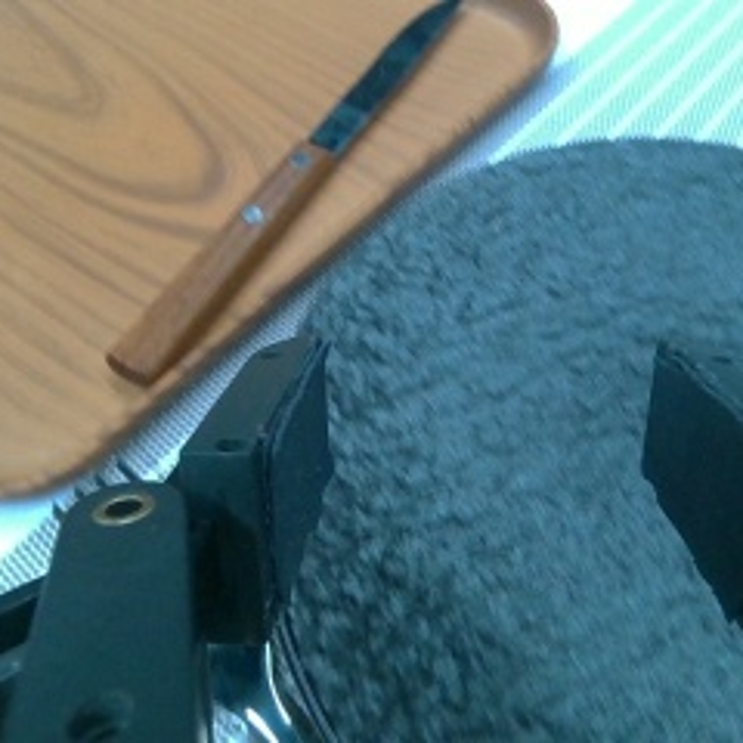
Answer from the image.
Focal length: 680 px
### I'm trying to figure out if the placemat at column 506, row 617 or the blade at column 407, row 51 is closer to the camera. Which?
The placemat.

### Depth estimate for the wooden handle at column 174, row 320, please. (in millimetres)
187 millimetres.

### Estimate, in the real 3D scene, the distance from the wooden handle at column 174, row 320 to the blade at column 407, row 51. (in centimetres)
14.2 centimetres.

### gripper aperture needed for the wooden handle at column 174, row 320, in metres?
0.015 metres.

